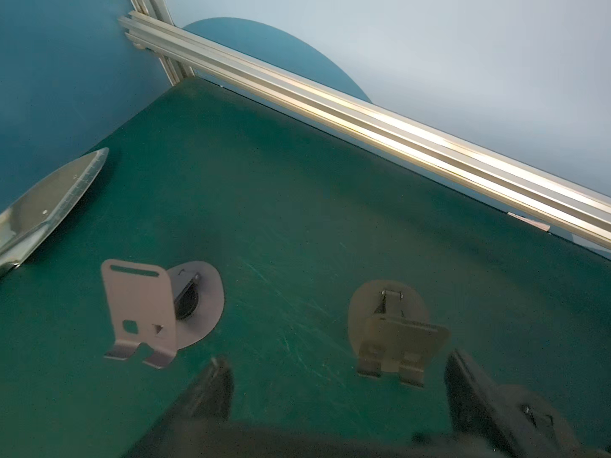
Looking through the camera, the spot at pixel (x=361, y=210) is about 13.9 inches away.
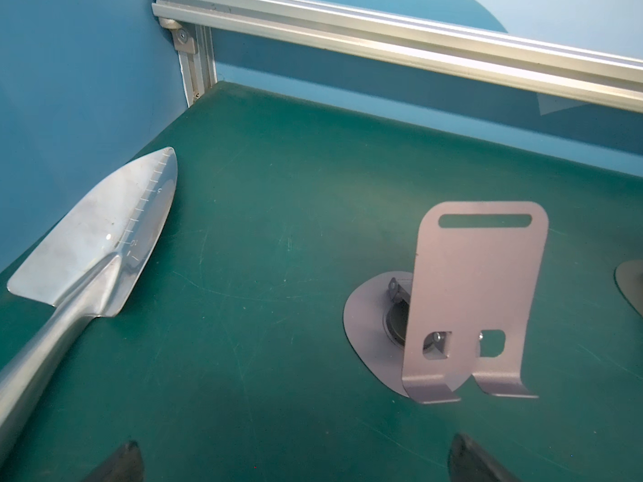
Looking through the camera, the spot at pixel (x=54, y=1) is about 9.4 inches away.
